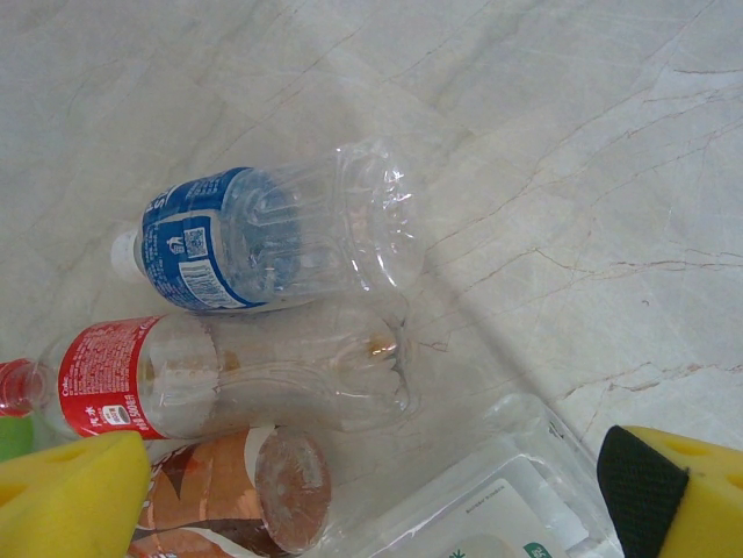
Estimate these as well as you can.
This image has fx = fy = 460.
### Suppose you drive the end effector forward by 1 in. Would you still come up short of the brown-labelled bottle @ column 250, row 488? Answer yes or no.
yes

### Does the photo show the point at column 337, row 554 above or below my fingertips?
below

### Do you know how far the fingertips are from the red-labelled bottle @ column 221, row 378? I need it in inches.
approx. 5 in

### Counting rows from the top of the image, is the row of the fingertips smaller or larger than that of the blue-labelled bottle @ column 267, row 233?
larger

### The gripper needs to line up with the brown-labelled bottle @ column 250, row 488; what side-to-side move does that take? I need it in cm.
left 5 cm

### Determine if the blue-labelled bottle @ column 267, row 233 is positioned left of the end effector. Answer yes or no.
yes

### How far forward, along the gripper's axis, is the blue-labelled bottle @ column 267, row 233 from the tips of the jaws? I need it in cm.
approx. 10 cm

